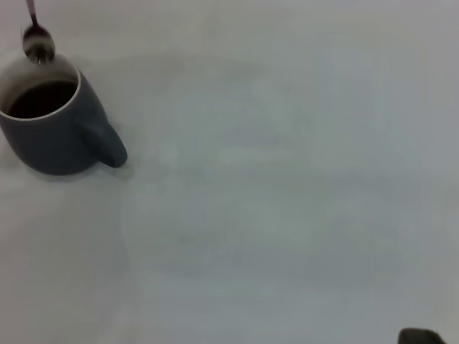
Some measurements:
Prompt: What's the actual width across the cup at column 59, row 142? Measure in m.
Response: 0.093 meters.

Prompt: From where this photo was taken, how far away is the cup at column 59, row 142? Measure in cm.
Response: 52.2 centimeters.

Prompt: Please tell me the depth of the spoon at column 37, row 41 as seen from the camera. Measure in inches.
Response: 21.0 inches.

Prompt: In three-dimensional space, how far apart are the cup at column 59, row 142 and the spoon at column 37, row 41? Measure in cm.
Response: 10.0 centimeters.

